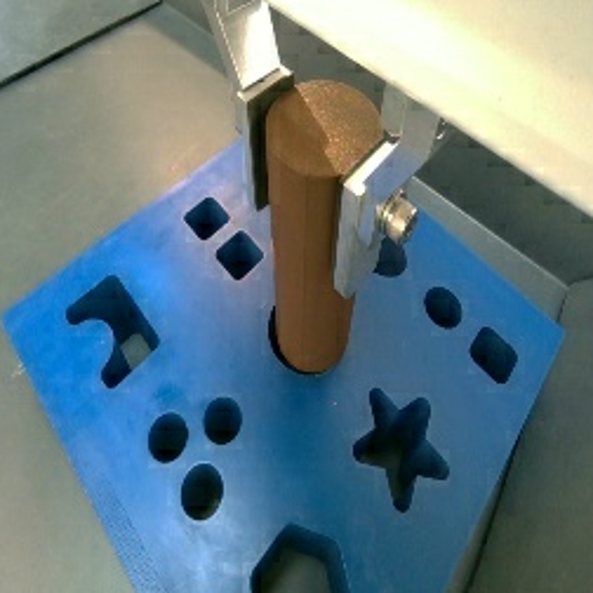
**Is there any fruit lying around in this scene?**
No, there isn't any.

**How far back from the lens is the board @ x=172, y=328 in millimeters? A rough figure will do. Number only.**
200

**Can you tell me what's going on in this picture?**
A metal gripper holds a brown cylinder upright at a round hole in a blue board that has cutouts of various shapes, including a star.

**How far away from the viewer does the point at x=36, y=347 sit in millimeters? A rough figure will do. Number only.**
190

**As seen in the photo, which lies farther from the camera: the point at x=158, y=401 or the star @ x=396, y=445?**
star @ x=396, y=445

